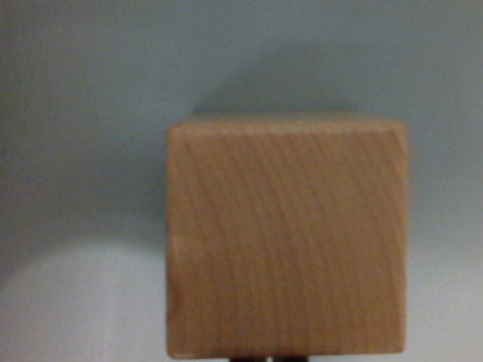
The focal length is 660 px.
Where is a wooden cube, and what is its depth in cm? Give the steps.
Location: (287, 221)
Edge pixels: (167, 236), (405, 236)
Apparent size = 405 - 167 = 238 px
True size ≈ 4.2 cm
Depth = focal length * true size / apparent size = 660 * 4.2 / 238 = 11.6 cm
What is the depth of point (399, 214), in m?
0.117
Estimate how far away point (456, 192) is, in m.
0.167
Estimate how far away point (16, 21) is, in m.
0.157
